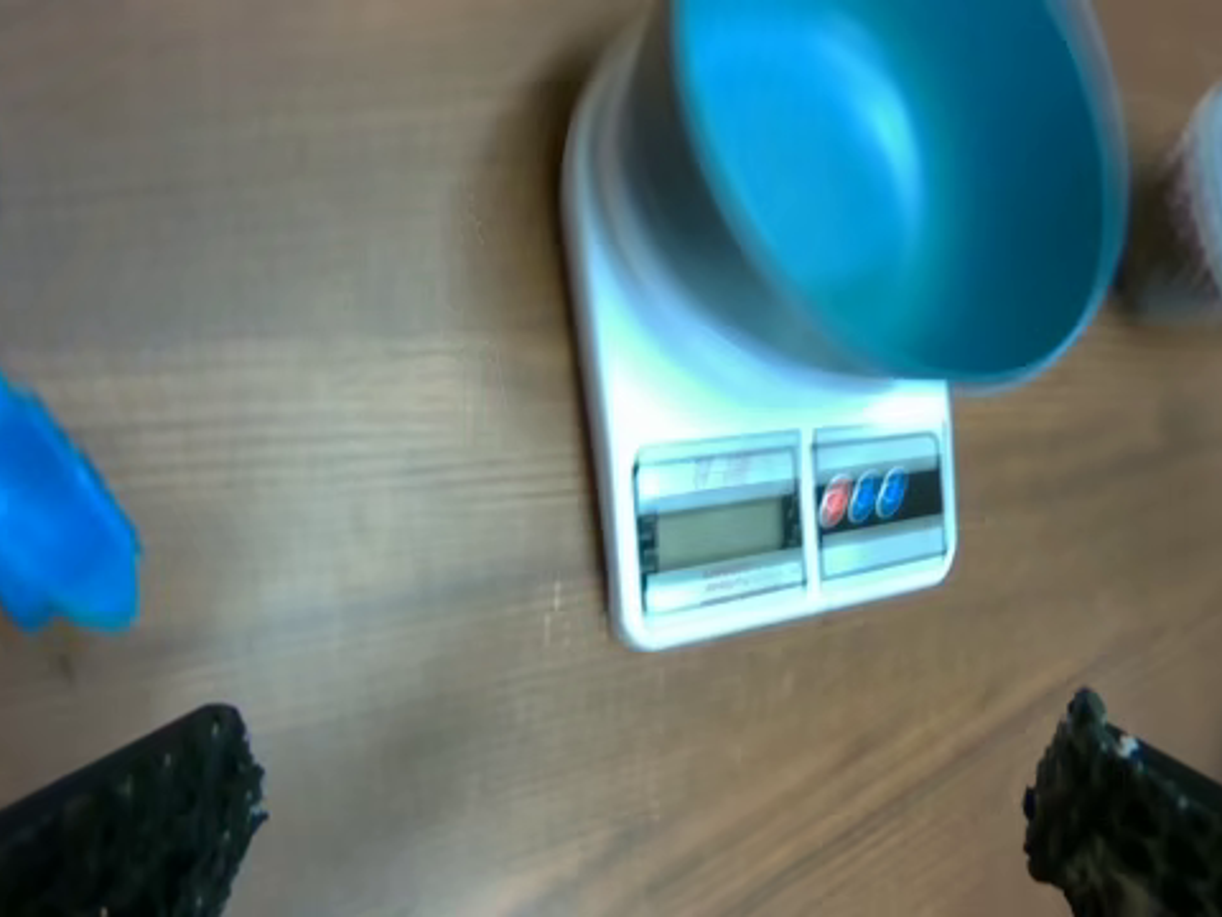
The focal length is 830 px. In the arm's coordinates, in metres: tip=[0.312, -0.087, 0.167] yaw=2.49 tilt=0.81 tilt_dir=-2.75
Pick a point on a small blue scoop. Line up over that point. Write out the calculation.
Small blue scoop: pixel (24, 497)
Where the gripper would land: (389, 683)
Gap right in the picture: about -0.085 m
Gap up in the picture: about 0.040 m
Picture right, in the arm's axes = (cos(yaw), sin(yaw)) = (cos(2.49), sin(2.49)) = (-0.795, 0.606)
Picture up, in the arm's axes = (-sin(yaw), cos(yaw)) = (-0.606, -0.795)
Move = gap right * picture right + gap up * picture up = -0.085 * (-0.795, 0.606) + 0.040 * (-0.606, -0.795) = (0.043, -0.083) m
Goal = tip + move = (0.312, -0.087) + (0.043, -0.083) = (0.355, -0.170) m
Distance to move = sqrt(0.043^2 + (-0.083)^2) = 0.093 m
Lined up before the move (within 0.02 m)? 0.093 >= 0.02, so no
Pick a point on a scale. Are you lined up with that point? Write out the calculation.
Scale: pixel (775, 459)
Where the gripper would land: (389, 683)
Gap right in the picture: about 0.122 m
Gap up in the picture: about 0.077 m
Picture right, in the arm's axes = (cos(yaw), sin(yaw)) = (cos(2.49), sin(2.49)) = (-0.795, 0.606)
Picture up, in the arm's axes = (-sin(yaw), cos(yaw)) = (-0.606, -0.795)
Move = gap right * picture right + gap up * picture up = 0.122 * (-0.795, 0.606) + 0.077 * (-0.606, -0.795) = (-0.144, 0.013) m
Goal = tip + move = (0.312, -0.087) + (-0.144, 0.013) = (0.168, -0.074) m
Distance to move = sqrt((-0.144)^2 + 0.013^2) = 0.145 m
Lined up (within 0.02 m)? 0.145 >= 0.02, so no
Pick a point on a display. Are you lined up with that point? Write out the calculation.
Display: pixel (719, 533)
Where the gripper would land: (389, 683)
Gap right in the picture: about 0.101 m
Gap up in the picture: about 0.049 m
Picture right, in the arm's axes = (cos(yaw), sin(yaw)) = (cos(2.49), sin(2.49)) = (-0.795, 0.606)
Picture up, in the arm's axes = (-sin(yaw), cos(yaw)) = (-0.606, -0.795)
Move = gap right * picture right + gap up * picture up = 0.101 * (-0.795, 0.606) + 0.049 * (-0.606, -0.795) = (-0.110, 0.022) m
Goal = tip + move = (0.312, -0.087) + (-0.110, 0.022) = (0.202, -0.065) m
Distance to move = sqrt((-0.110)^2 + 0.022^2) = 0.112 m
Lined up (within 0.02 m)? 0.112 >= 0.02, so no
